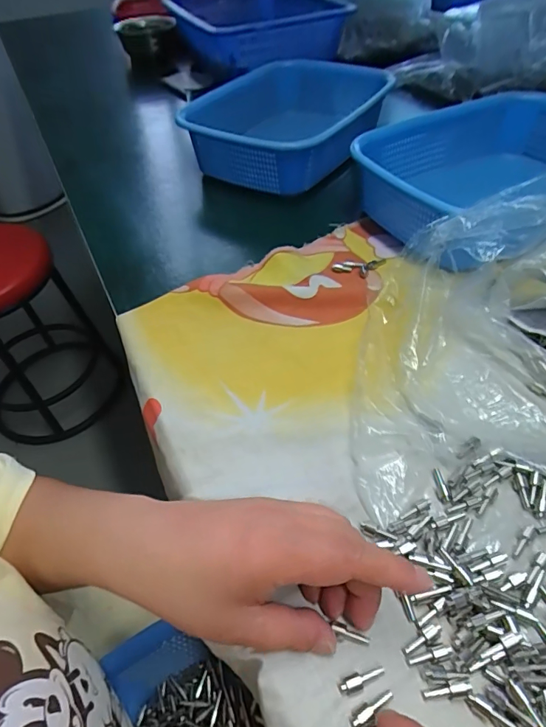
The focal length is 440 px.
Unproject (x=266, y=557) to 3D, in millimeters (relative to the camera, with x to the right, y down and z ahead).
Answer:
(-3, 88, 198)

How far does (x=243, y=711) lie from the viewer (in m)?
0.325

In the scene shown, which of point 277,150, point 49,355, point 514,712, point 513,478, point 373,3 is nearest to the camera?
point 514,712

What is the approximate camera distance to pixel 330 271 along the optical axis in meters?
0.430

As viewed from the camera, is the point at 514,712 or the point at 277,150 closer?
the point at 514,712

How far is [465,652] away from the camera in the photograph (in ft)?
0.716

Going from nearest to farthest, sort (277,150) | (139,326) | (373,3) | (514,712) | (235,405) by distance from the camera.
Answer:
(514,712) < (235,405) < (139,326) < (277,150) < (373,3)

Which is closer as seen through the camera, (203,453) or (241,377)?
(203,453)

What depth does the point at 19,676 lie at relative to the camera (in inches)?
7.76

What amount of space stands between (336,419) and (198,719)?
24.9cm

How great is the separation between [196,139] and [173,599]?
515mm

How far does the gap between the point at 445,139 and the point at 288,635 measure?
0.533 m

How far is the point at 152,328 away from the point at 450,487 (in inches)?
10.78

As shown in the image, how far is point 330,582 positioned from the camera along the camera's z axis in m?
0.197

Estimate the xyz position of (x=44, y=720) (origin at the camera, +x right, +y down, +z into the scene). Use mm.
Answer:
(-101, 159, 194)

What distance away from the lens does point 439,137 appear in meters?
0.509

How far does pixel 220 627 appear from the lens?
20.3cm

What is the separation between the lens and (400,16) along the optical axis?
784 millimetres

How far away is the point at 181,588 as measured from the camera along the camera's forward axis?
0.672 feet

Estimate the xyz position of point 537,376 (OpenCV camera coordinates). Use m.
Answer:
(0.198, 0.010, 0.327)

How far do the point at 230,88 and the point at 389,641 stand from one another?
0.634 meters

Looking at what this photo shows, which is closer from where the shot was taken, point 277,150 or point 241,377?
point 241,377

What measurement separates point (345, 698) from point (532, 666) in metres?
0.093
